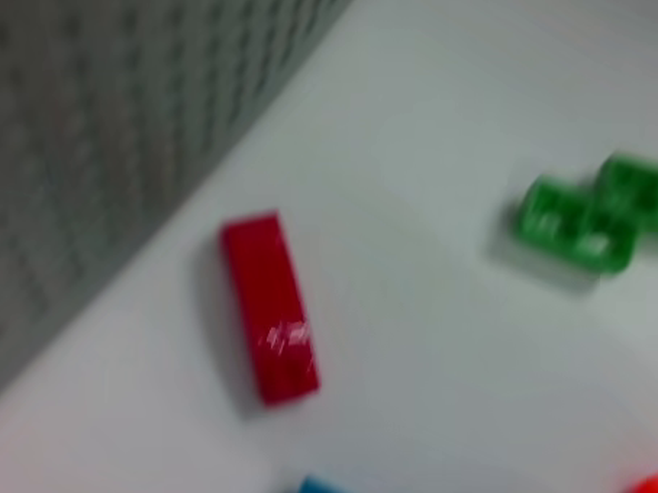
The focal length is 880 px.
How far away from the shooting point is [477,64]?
27.2 cm

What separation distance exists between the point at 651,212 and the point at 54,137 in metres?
0.179

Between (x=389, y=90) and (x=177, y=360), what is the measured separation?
0.102m

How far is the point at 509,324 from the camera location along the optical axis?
0.248 metres

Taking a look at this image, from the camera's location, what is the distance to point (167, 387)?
0.227m

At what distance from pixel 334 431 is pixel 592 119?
0.125 metres

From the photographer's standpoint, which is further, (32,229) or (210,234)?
(210,234)

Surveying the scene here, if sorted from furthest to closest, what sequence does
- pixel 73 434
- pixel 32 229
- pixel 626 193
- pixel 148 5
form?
pixel 626 193 → pixel 73 434 → pixel 32 229 → pixel 148 5

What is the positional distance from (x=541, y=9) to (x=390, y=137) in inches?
2.69

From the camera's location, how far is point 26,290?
0.172 meters

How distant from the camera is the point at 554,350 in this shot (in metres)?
0.248

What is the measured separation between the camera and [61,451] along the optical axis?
217 mm

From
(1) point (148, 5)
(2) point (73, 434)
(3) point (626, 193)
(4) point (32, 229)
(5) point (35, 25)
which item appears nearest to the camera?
(5) point (35, 25)

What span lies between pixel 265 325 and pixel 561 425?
8.6cm

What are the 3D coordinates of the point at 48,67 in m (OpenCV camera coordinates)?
(-0.038, -0.024, 0.119)

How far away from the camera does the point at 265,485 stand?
22.3cm

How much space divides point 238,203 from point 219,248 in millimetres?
14

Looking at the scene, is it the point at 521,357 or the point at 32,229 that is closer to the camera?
the point at 32,229

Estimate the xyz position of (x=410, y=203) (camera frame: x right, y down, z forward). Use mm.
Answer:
(24, -12, 254)

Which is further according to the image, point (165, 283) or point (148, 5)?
point (165, 283)

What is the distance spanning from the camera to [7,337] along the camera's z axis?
7.16 inches

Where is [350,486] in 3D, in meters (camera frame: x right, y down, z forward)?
(0.005, 0.062, 0.227)

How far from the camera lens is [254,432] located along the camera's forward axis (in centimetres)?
22.7
